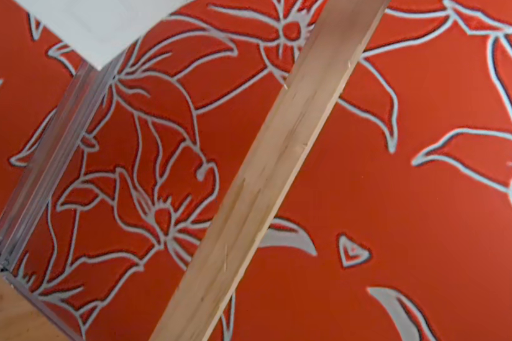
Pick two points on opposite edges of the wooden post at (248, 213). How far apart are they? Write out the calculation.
Real size ≈ 2.7 cm
Opposite edges: (223, 200), (267, 224)
Apparent size = √((267 - 223)² + (224 - 200)²) = 50 px
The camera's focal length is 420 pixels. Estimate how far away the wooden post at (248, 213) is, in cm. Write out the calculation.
Distance from the camera = focal length · real size / apparent size = 420 · 2.7 / 50 = 22.7 cm
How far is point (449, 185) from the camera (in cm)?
49.7
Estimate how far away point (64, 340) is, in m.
0.493
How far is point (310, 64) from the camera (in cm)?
21.6
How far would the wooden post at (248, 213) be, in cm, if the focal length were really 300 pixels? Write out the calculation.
Distance from the camera = focal length · real size / apparent size = 300 · 2.7 / 50 = 16.2 cm
